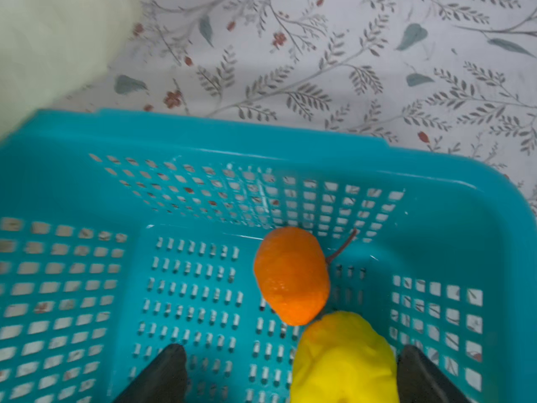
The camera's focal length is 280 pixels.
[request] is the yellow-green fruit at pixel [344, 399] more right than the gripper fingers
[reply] yes
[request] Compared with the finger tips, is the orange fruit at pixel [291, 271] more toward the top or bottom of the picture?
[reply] top
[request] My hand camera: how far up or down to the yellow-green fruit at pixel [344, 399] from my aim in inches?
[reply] 2.4 inches down
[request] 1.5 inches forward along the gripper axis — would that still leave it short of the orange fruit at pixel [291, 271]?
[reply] yes
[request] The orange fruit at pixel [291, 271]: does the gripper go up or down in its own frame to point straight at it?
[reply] down
